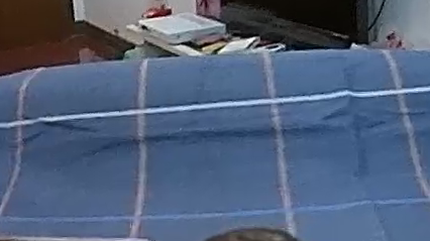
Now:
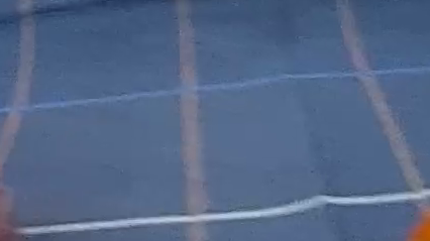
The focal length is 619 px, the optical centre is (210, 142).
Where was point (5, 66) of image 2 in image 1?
[121, 181]
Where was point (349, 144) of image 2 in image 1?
out of view
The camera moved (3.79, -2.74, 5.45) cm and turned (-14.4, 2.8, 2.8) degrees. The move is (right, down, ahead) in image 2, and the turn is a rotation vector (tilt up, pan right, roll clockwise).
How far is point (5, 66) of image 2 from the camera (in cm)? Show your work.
In image 1: (121, 181)
Lens distortion: too large to triangulate
Depth by eye ≈ 33.2 cm
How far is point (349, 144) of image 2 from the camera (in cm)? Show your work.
In image 1: out of view, so can't triangulate
Depth by eye ≈ 26.3 cm
